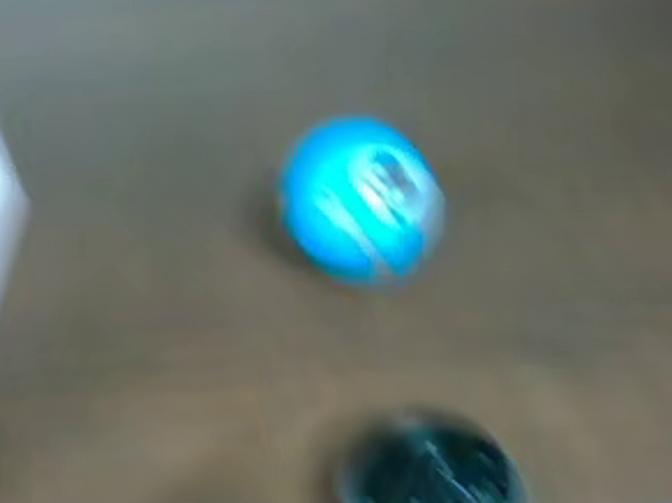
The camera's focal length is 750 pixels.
* **the surface at [21, 349] observed depth:** 11.4 inches
* **depth to the dark disc seen at [437, 492]:** 8.7 inches
* **the surface at [245, 220] z distance from camera:** 13.6 inches
